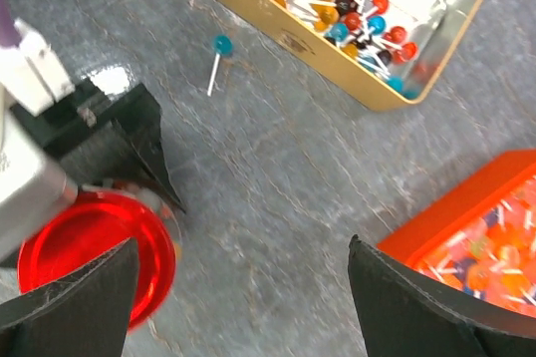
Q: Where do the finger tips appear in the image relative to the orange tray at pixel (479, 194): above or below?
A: below
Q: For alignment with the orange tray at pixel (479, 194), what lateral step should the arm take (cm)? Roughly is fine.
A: 19 centimetres to the right
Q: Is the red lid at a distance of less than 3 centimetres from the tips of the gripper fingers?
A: no
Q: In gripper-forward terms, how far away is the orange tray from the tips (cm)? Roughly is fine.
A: around 12 centimetres
